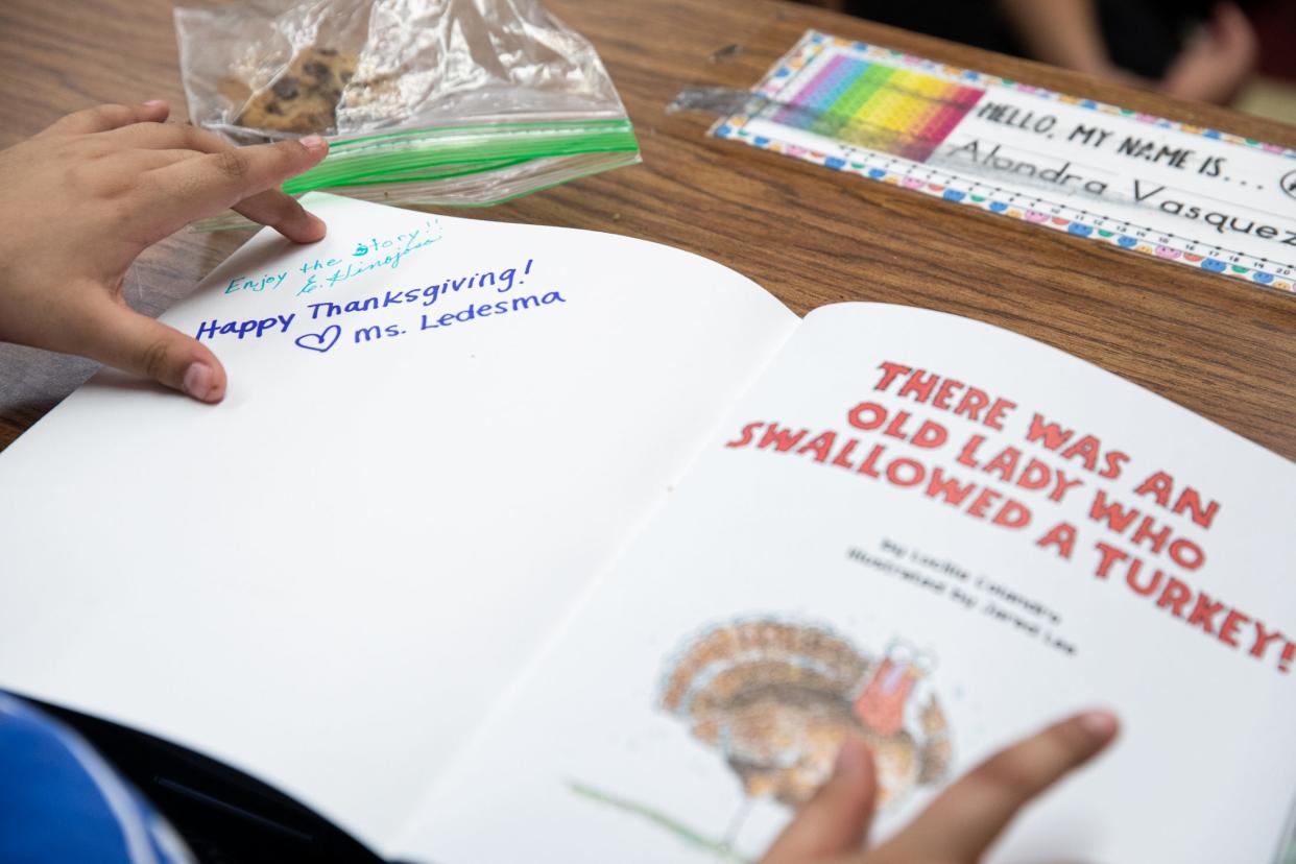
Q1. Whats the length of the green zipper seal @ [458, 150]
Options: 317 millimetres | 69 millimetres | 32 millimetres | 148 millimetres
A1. 148 millimetres

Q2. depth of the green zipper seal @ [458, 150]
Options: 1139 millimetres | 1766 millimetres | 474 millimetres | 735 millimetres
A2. 735 millimetres

